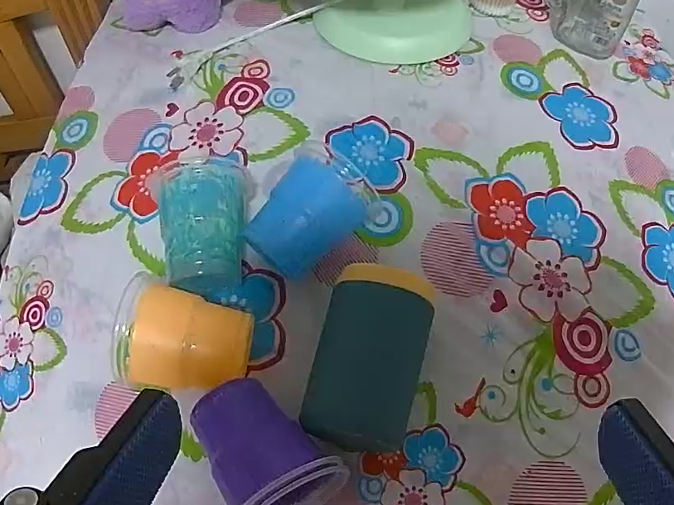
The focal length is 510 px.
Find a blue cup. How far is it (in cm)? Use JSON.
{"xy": [323, 196], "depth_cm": 33.4}
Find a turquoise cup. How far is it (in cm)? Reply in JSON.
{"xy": [199, 196], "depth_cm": 32.5}
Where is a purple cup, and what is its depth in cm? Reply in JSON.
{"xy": [268, 465], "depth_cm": 24.7}
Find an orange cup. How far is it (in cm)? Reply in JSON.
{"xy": [176, 342], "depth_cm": 28.1}
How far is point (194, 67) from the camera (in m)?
0.47
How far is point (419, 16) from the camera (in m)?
0.50
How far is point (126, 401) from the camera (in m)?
0.32
